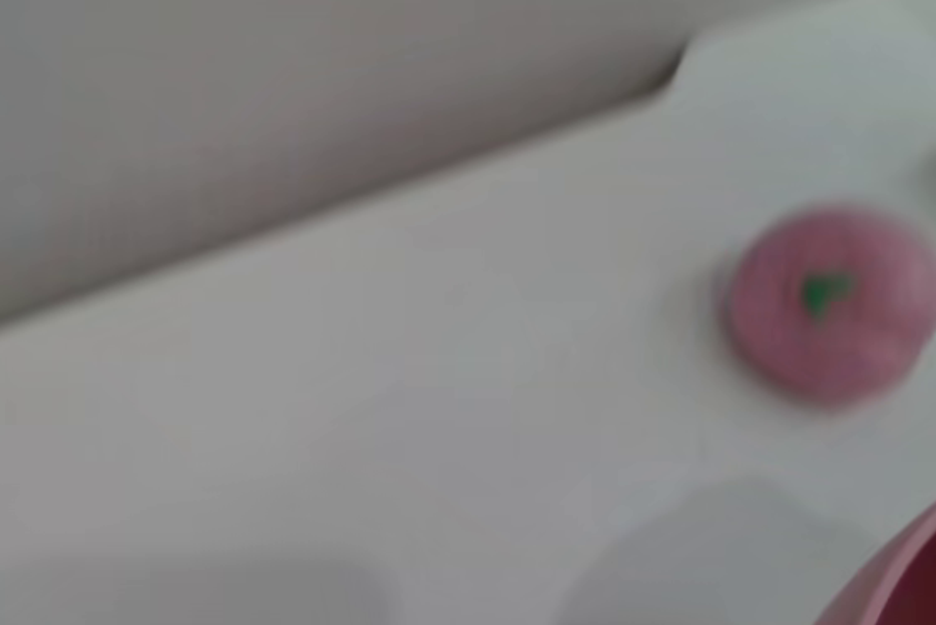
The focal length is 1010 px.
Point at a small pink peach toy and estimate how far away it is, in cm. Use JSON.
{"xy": [835, 307], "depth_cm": 31.1}
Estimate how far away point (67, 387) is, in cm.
27.2
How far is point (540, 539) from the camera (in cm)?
27.1
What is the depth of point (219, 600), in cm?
24.3
